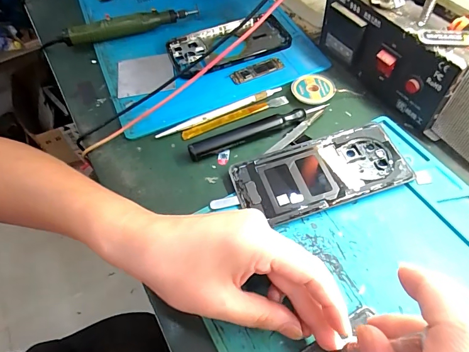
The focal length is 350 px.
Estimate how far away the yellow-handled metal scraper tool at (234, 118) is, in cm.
37.5
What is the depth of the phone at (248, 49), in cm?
44.0
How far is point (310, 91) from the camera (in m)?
0.373
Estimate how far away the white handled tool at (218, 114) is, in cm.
37.5
